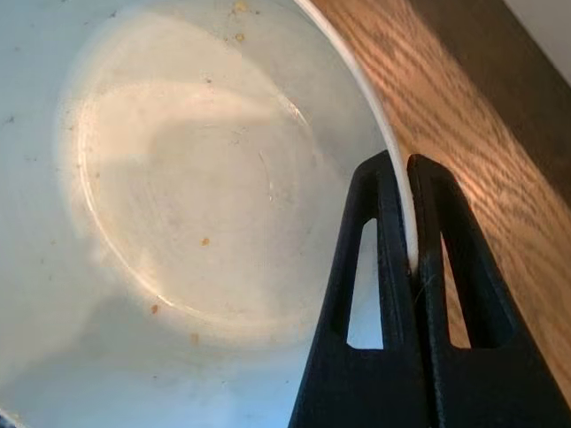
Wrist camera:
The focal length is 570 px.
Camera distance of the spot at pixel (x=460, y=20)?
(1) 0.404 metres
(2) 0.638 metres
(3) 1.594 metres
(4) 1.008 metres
(2)
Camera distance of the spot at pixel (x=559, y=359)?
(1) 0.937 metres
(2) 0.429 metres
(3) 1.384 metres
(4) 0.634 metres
(4)
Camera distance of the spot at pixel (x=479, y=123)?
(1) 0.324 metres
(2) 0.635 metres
(2)
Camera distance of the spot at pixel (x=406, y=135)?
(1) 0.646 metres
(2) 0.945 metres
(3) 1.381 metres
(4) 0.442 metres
(1)
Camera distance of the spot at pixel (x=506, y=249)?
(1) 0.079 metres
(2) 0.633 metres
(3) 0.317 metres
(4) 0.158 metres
(2)
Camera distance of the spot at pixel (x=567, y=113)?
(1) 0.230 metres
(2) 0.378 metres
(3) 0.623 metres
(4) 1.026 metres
(3)
